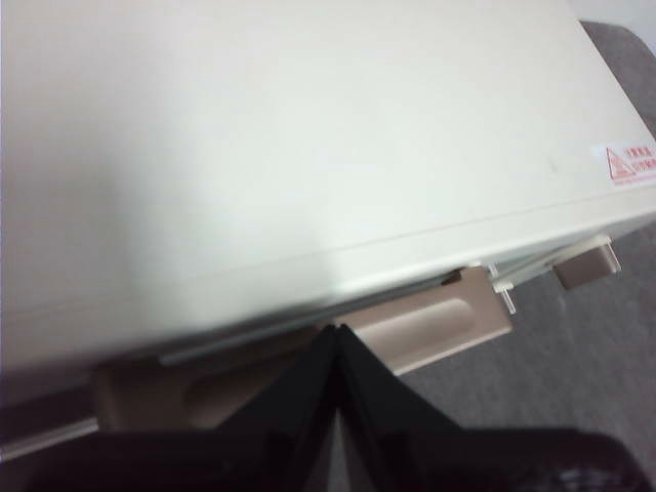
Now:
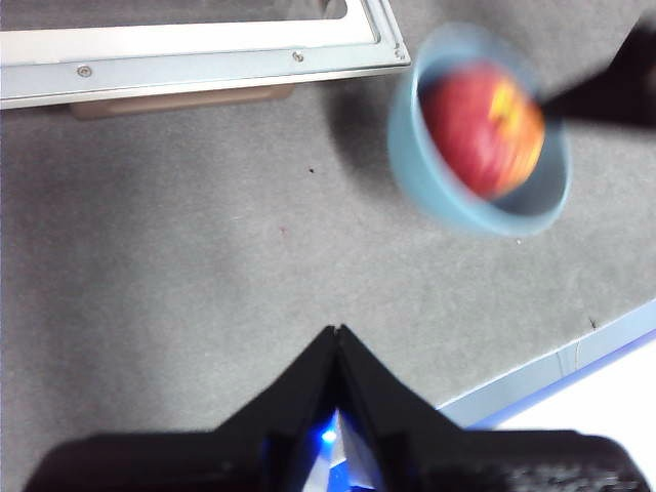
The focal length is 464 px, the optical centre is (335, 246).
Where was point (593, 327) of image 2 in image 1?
out of view
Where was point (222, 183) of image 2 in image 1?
out of view
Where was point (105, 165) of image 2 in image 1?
out of view
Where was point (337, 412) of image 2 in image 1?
on the gripper
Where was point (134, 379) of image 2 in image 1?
out of view
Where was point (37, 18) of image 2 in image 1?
out of view
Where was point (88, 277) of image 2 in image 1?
out of view
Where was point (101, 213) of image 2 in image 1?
out of view
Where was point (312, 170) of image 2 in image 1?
out of view
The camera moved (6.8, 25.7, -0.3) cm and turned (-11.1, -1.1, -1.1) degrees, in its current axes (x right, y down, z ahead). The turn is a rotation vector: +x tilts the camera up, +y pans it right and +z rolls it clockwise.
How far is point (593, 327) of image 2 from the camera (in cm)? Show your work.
Same point in image 1: out of view, so can't triangulate
Depth ~ 39.7 cm
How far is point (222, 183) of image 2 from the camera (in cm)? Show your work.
Same point in image 1: out of view, so can't triangulate
Depth ~ 30.1 cm
